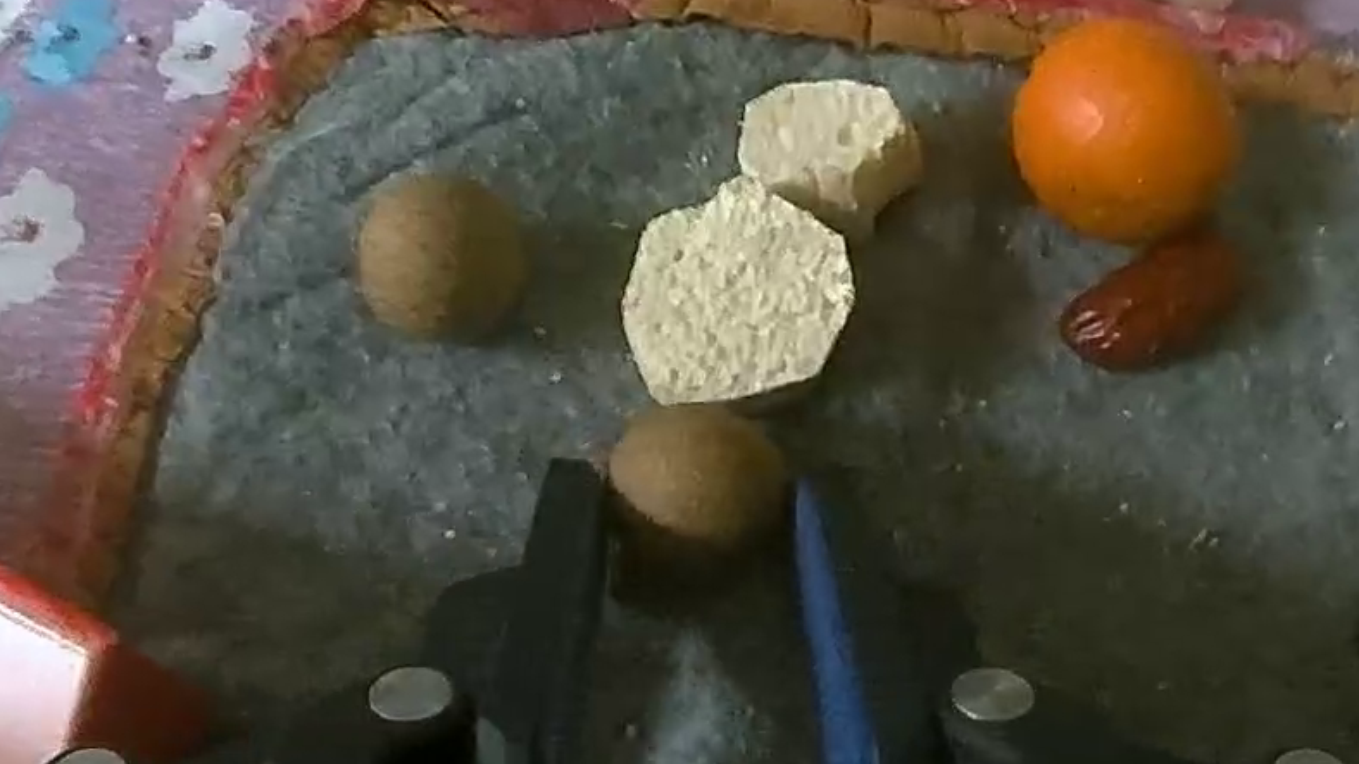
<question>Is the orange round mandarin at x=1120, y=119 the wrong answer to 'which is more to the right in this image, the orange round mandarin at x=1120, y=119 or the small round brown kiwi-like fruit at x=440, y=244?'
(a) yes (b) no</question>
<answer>b</answer>
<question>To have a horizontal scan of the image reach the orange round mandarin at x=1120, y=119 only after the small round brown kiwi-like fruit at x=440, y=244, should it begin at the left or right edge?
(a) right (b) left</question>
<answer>b</answer>
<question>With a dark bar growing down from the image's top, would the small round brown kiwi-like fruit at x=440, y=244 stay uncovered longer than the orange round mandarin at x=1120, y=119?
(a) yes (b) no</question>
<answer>a</answer>
